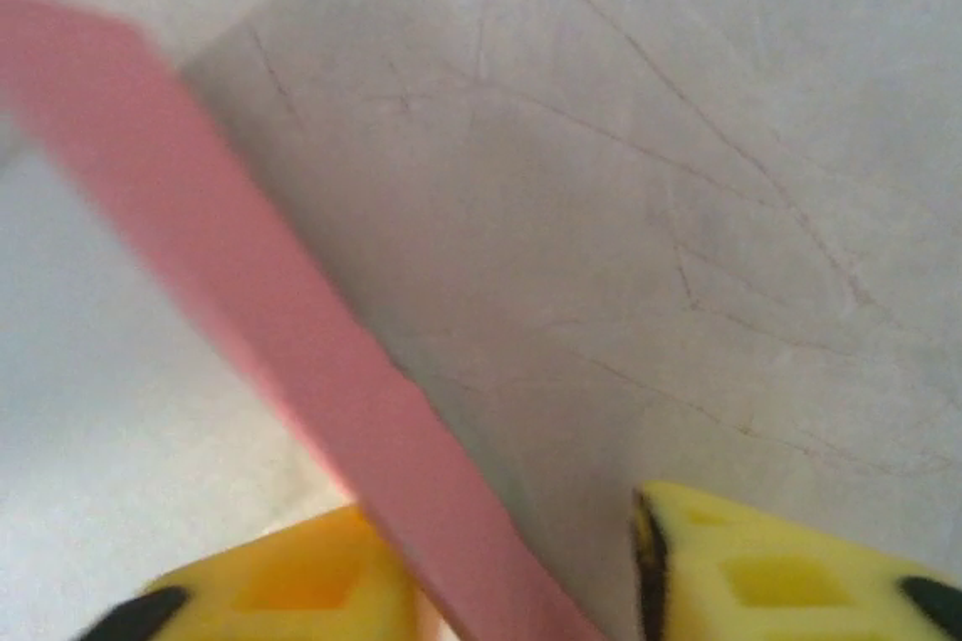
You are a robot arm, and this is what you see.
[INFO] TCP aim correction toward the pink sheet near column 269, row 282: left: 1.3 inches; up: 1.4 inches
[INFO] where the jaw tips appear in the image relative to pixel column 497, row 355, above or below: below
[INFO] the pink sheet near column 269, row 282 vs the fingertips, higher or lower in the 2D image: higher
